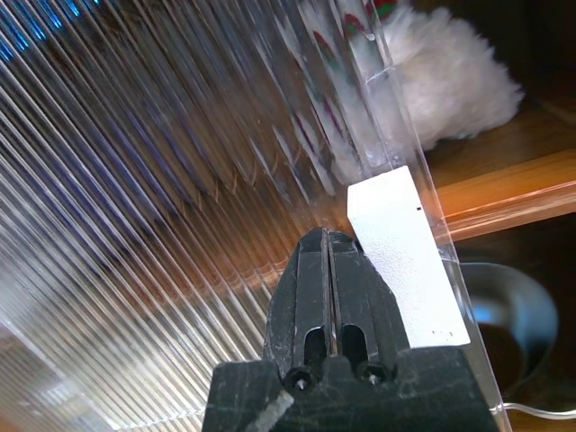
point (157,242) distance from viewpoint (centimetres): 16.9
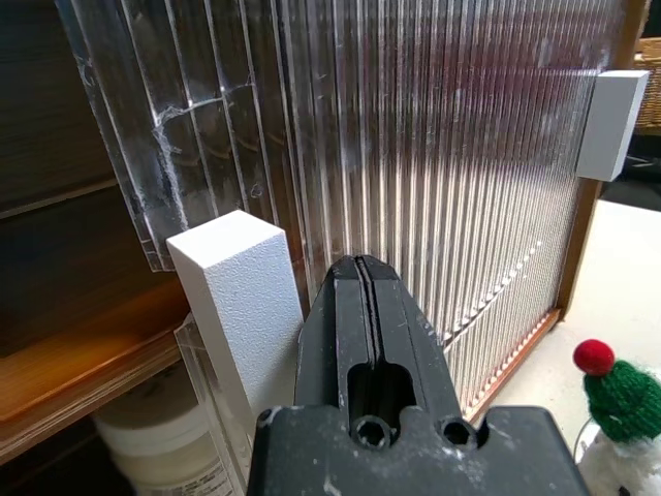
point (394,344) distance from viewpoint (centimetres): 7.3
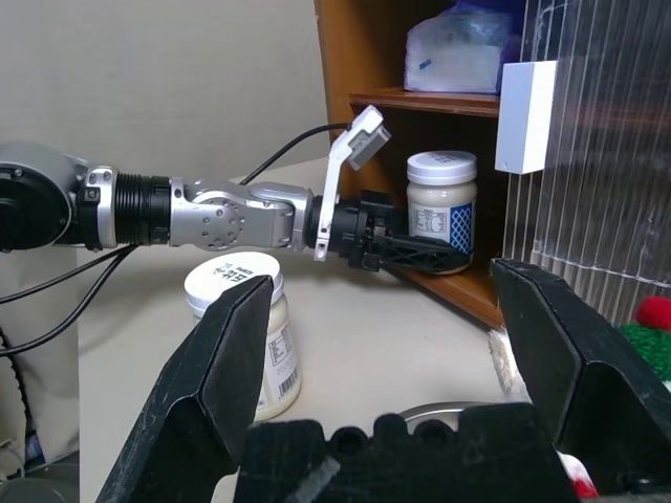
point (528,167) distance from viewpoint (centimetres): 22.3
